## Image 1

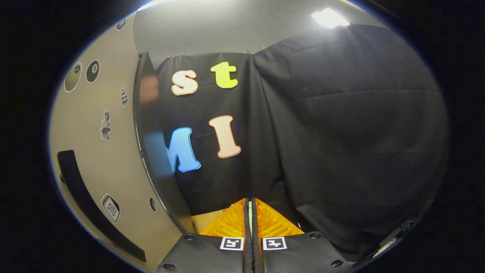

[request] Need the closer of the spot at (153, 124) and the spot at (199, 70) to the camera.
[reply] spot at (153, 124)
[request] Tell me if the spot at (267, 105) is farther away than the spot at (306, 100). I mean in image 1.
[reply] yes
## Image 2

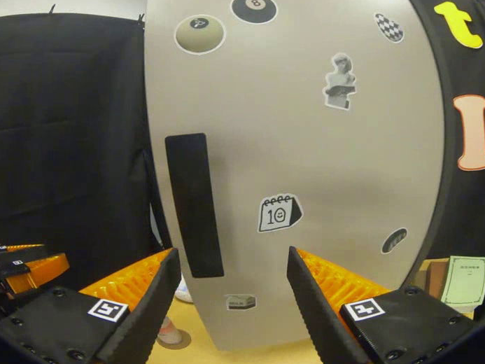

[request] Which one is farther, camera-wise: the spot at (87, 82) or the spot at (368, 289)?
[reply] spot at (87, 82)
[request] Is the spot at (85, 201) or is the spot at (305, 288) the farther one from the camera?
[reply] spot at (85, 201)
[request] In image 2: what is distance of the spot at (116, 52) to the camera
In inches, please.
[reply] 30.4
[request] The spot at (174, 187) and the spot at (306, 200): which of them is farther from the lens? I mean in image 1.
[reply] spot at (306, 200)
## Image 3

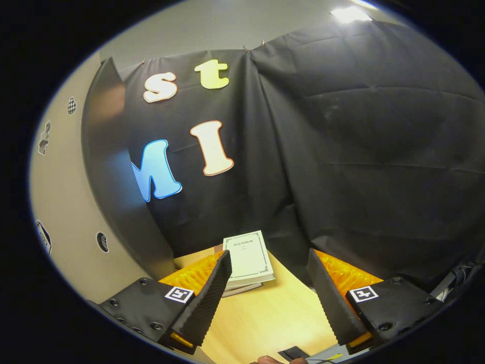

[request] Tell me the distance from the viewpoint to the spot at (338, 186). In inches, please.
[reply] 24.1
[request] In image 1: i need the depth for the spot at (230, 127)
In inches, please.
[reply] 34.5
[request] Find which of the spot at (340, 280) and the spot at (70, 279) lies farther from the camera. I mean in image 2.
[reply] spot at (70, 279)
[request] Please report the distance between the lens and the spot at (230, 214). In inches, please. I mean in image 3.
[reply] 32.3
